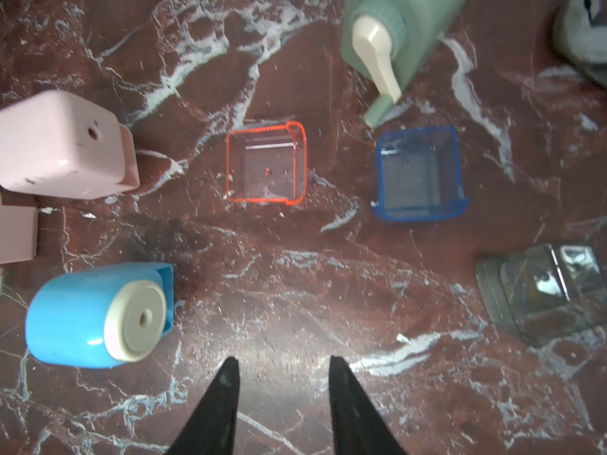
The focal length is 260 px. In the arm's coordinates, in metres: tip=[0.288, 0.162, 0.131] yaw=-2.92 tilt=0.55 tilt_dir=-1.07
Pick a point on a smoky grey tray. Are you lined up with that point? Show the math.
Smoky grey tray: at (546, 293)
Spot straight below the gripper: (307, 299)
Offset right in the picture ≈ 0.173 m
Offset up in the picture ≈ 0.011 m
Picture right, in the arm's axes = (cos(yaw), sin(yaw)) = (cos(-2.92), sin(-2.92)) = (-0.976, -0.220)
Picture up, in the arm's axes = (-sin(yaw), cos(yaw)) = (0.220, -0.976)
Move = offset right · picture right + offset up · picture up = 0.173 · (-0.976, -0.220) + 0.011 · (0.220, -0.976) = (-0.166, -0.049) m
New position = tip + move = (0.288, 0.162) + (-0.166, -0.049) = (0.122, 0.113) m
Length of the move = √((-0.166)² + (-0.049)²) = 0.173 m
Lined up (within 0.02 m)? 0.173 ≥ 0.02, so no
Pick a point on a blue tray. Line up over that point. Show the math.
Blue tray: at (419, 174)
Spot straight below the gripper: (307, 299)
Offset right in the picture ≈ 0.088 m
Offset up in the picture ≈ 0.094 m
Picture right, in the arm's axes = (cos(yaw), sin(yaw)) = (cos(-2.92), sin(-2.92)) = (-0.976, -0.220)
Picture up, in the arm's axes = (-sin(yaw), cos(yaw)) = (0.220, -0.976)
Move = offset right · picture right + offset up · picture up = 0.088 · (-0.976, -0.220) + 0.094 · (0.220, -0.976) = (-0.065, -0.111) m
New position = tip + move = (0.288, 0.162) + (-0.065, -0.111) = (0.223, 0.051) m
Length of the move = √((-0.065)² + (-0.111)²) = 0.129 m
Lined up before moving (within 0.02 m)? 0.129 ≥ 0.02, so no
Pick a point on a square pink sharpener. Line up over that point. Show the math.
Square pink sharpener: at (59, 146)
Spot straight below the gripper: (307, 299)
Offset right in the picture ≈ -0.153 m
Offset up in the picture ≈ 0.100 m
Picture right, in the arm's axes = (cos(yaw), sin(yaw)) = (cos(-2.92), sin(-2.92)) = (-0.976, -0.220)
Picture up, in the arm's axes = (-sin(yaw), cos(yaw)) = (0.220, -0.976)
Move = offset right · picture right + offset up · picture up = -0.153 · (-0.976, -0.220) + 0.100 · (0.220, -0.976) = (0.171, -0.064) m
New position = tip + move = (0.288, 0.162) + (0.171, -0.064) = (0.459, 0.098) m
Length of the move = √(0.171² + (-0.064)²) = 0.183 m
Lined up before moving (within 0.02 m)? 0.183 ≥ 0.02, so no
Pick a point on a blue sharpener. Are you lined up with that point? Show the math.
Blue sharpener: at (98, 314)
Spot straight below the gripper: (307, 299)
Offset right in the picture ≈ -0.119 m
Offset up in the picture ≈ 0.002 m
Picture right, in the arm's axes = (cos(yaw), sin(yaw)) = (cos(-2.92), sin(-2.92)) = (-0.976, -0.220)
Picture up, in the arm's axes = (-sin(yaw), cos(yaw)) = (0.220, -0.976)
Move = offset right · picture right + offset up · picture up = -0.119 · (-0.976, -0.220) + 0.002 · (0.220, -0.976) = (0.117, 0.024) m
New position = tip + move = (0.288, 0.162) + (0.117, 0.024) = (0.405, 0.186) m
Length of the move = √(0.117² + 0.024²) = 0.119 m
Lined up (within 0.02 m)? 0.119 ≥ 0.02, so no
